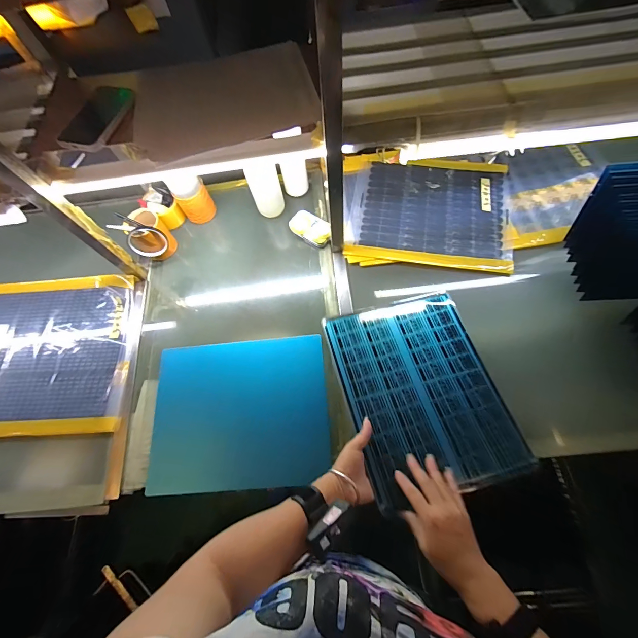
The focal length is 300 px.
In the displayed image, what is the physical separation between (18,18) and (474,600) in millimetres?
1098

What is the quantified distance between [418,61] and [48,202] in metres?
0.672

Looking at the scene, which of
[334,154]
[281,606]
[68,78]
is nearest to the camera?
[281,606]

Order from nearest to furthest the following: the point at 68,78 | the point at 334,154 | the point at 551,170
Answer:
the point at 334,154, the point at 68,78, the point at 551,170

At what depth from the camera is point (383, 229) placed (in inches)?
29.50

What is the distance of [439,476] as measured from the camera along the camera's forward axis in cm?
49.0

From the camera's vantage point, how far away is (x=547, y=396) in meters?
0.722

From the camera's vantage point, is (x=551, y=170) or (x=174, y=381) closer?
(x=174, y=381)

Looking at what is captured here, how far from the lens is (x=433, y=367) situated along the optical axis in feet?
1.996

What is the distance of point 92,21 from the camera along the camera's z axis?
117.5 centimetres

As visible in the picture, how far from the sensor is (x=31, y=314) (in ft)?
2.287

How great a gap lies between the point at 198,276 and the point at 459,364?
61.5 centimetres

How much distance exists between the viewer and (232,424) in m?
0.650

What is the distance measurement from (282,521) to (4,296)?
81.6 cm

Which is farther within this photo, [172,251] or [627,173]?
[172,251]

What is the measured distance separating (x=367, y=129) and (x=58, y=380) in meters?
0.792

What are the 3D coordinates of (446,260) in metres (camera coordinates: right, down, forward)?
(0.298, -0.136, 0.714)

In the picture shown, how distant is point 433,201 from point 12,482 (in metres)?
1.084

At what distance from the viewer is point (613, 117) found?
0.471m

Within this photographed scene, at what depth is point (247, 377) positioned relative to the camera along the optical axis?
0.674 meters

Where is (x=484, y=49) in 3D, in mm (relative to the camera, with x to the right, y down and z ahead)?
(284, -464, 525)

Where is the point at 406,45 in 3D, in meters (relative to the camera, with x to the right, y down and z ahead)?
(0.155, -0.483, 0.538)
